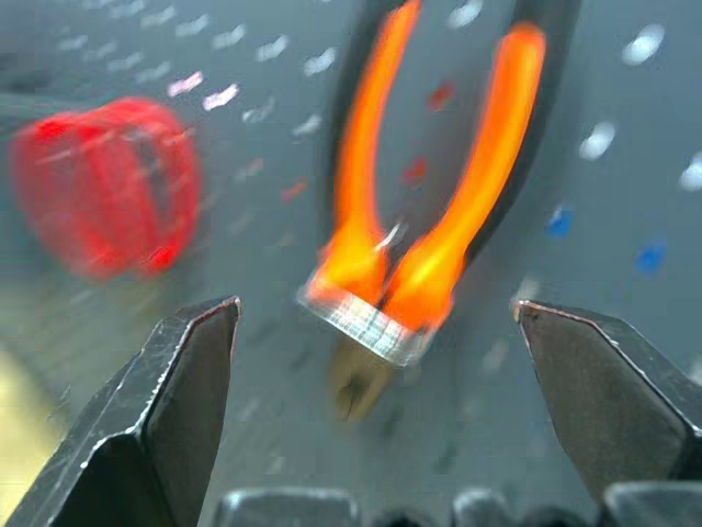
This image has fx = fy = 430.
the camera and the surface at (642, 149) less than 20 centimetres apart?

Yes

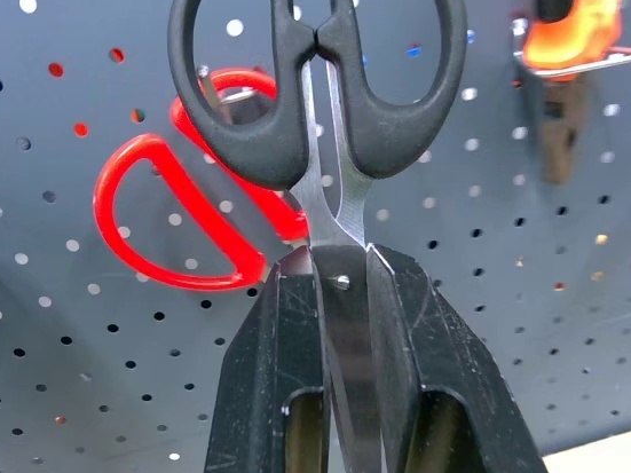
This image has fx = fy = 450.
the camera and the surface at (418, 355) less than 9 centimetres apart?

Yes

